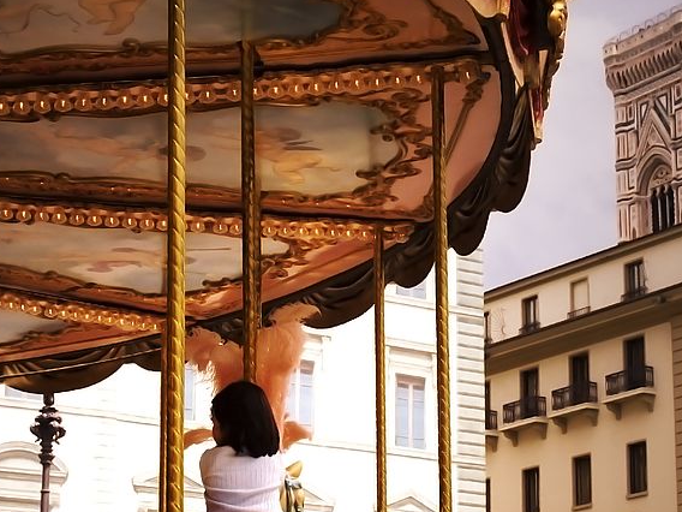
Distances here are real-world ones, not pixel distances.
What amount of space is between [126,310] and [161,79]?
3584 millimetres

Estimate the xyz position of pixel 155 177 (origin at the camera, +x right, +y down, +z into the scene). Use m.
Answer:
(-1.05, -0.45, 10.31)

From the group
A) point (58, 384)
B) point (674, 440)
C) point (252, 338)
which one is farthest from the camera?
point (674, 440)

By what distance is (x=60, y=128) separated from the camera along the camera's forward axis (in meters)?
9.61

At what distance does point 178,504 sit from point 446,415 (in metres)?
2.57

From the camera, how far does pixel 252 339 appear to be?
8.30 metres

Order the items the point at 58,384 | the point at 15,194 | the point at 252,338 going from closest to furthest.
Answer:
the point at 252,338
the point at 15,194
the point at 58,384

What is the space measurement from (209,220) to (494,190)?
1947 millimetres

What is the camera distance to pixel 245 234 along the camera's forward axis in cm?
859

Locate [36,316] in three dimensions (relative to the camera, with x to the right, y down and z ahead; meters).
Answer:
(-2.09, 0.42, 12.49)

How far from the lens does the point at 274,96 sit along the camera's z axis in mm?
8901

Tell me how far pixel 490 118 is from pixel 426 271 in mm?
1702

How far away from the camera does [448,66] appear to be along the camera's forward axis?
28.0ft

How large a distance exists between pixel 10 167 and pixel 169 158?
14.1 feet

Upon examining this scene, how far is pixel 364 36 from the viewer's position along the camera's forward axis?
332 inches

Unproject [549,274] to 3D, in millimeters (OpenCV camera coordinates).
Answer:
(5436, 484, 46891)

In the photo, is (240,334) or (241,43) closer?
(241,43)

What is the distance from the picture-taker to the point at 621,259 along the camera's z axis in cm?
4481

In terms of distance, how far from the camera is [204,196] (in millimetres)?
10545

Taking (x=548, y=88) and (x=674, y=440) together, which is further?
(x=674, y=440)

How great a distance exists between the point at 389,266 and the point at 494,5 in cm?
376

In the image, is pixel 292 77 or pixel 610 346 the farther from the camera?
pixel 610 346

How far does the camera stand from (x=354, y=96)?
9.11 metres
